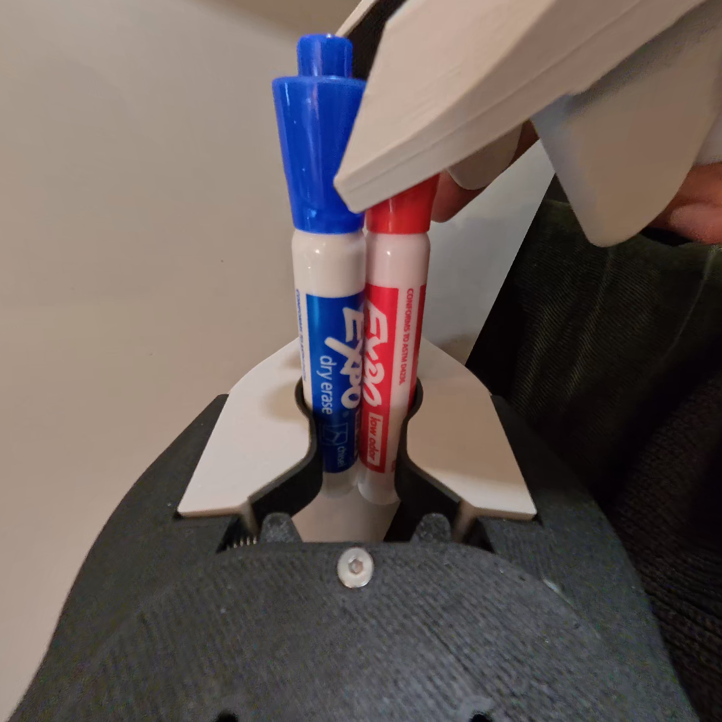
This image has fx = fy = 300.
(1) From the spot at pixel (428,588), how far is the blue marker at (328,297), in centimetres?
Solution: 5.7
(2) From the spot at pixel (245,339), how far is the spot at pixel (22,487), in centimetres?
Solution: 14.1
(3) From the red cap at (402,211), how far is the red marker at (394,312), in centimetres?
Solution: 2.3
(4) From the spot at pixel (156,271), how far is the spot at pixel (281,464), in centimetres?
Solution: 15.7
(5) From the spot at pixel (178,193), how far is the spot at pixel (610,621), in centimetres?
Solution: 23.6
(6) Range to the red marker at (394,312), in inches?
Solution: 3.0
